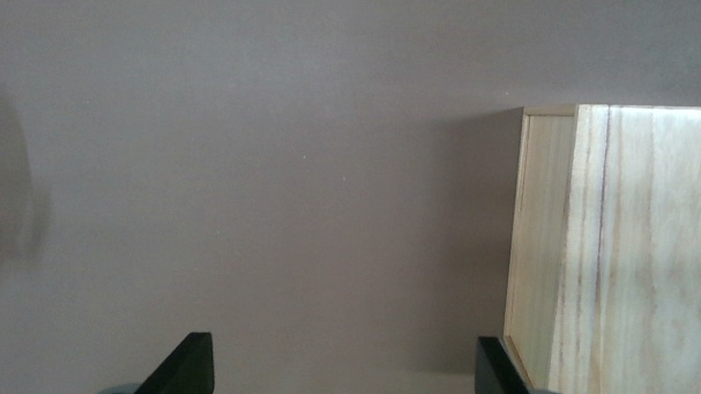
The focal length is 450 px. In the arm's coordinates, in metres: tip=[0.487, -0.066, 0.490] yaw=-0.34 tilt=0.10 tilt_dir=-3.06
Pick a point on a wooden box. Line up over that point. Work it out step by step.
Wooden box: at (621, 309)
Going straight down, the gripper lands at: (397, 192)
Gap right in the image ~ 0.230 m
Gap up in the image ~ -0.092 m
Image right, in the arm's axes = (cos(yaw), sin(yaw)) = (cos(-0.34), sin(-0.34)) = (0.943, -0.333)
Image up, in the arm's axes = (-sin(yaw), cos(yaw)) = (0.333, 0.943)
Move = gap right * image right + gap up * image up = 0.230 * (0.943, -0.333) + (-0.092) * (0.333, 0.943) = (0.186, -0.163) m
Goal = tip + move = (0.487, -0.066) + (0.186, -0.163) = (0.673, -0.229) m
Length of the move = sqrt(0.186**2 + (-0.163)**2) = 0.247 m
Lined up to begin with (within 0.02 m)? 0.247 >= 0.02, so no
